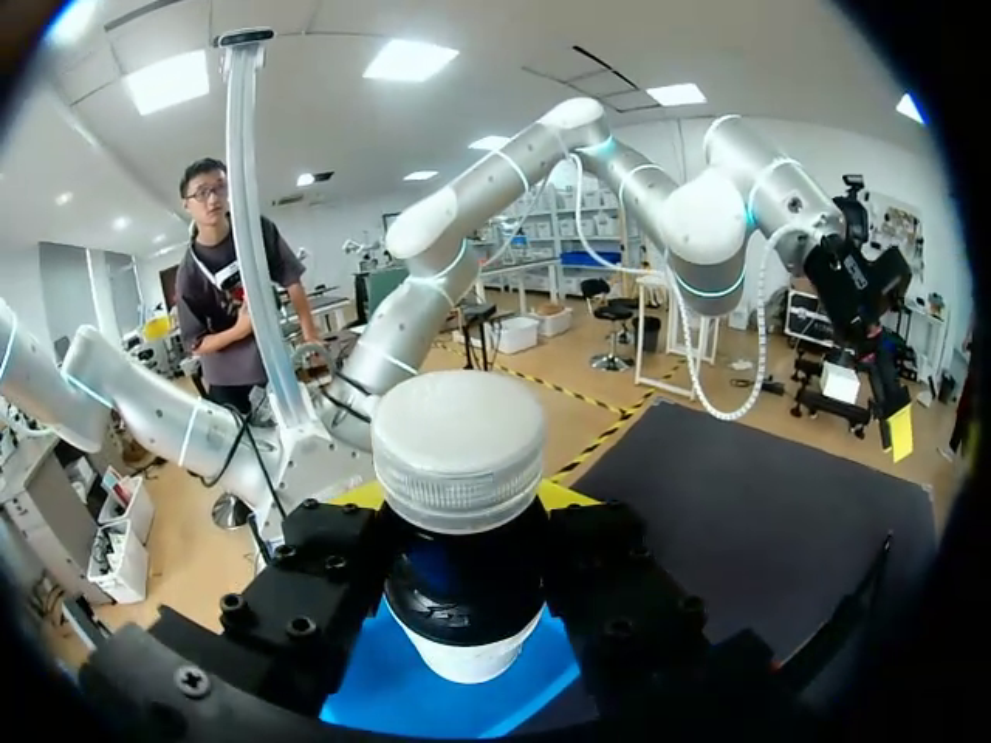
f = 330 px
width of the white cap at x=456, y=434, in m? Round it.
0.04
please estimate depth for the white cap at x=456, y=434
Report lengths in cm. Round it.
8
